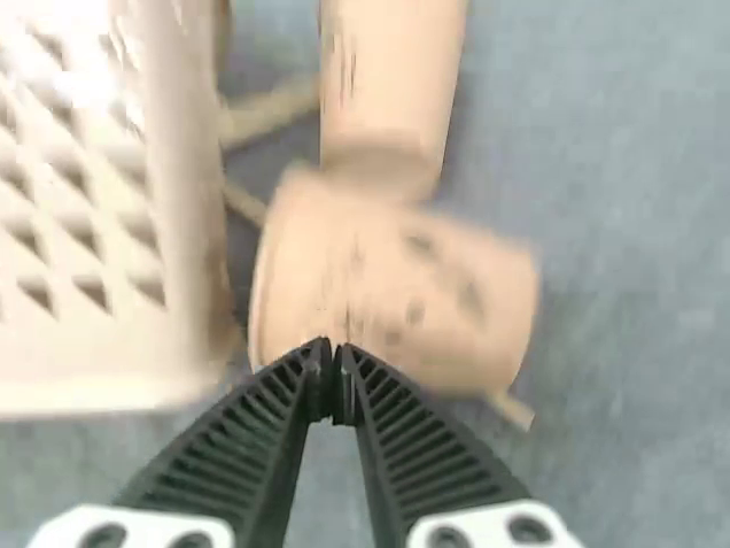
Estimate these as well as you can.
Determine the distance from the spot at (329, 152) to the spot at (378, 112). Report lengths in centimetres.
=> 2.6 centimetres
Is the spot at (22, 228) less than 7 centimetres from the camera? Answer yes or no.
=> No
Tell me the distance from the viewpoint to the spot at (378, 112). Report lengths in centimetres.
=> 21.0 centimetres
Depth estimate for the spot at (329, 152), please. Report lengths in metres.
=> 0.219 metres
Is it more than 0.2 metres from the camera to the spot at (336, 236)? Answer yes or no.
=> No
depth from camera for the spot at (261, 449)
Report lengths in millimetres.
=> 93 millimetres
